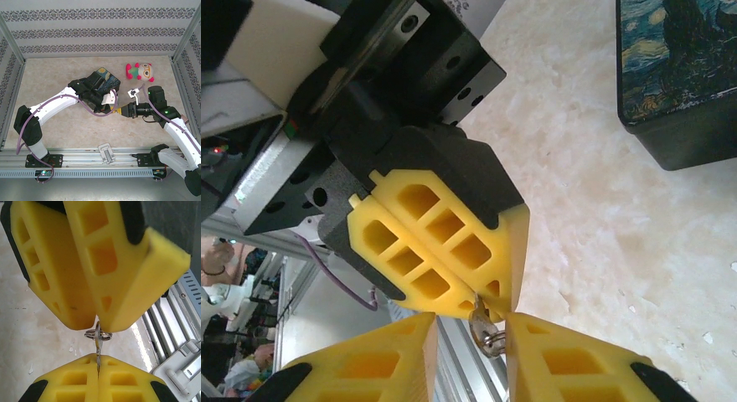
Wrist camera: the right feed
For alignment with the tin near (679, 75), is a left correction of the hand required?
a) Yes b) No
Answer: b) No
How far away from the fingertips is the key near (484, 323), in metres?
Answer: 0.007 m
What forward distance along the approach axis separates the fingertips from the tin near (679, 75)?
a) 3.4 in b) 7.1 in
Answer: b) 7.1 in
